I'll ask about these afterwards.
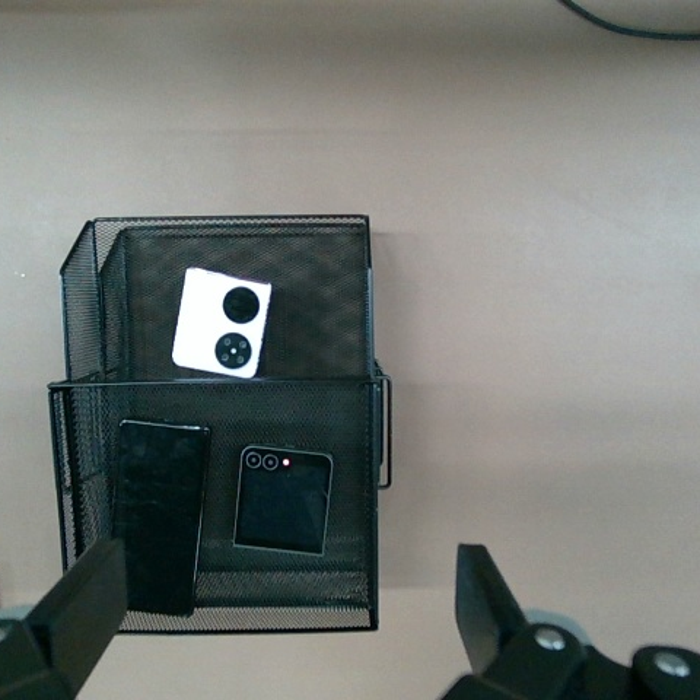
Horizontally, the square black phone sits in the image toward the left.
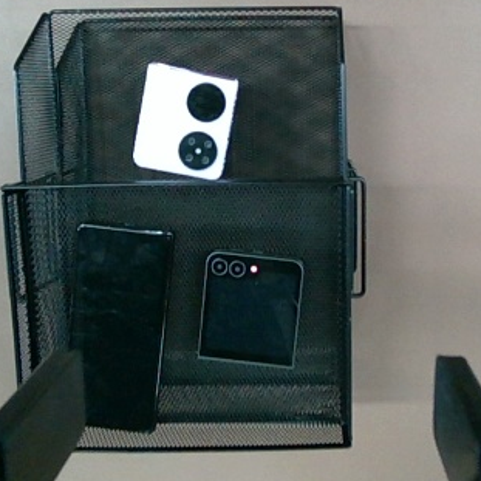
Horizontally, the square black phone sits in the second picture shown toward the left.
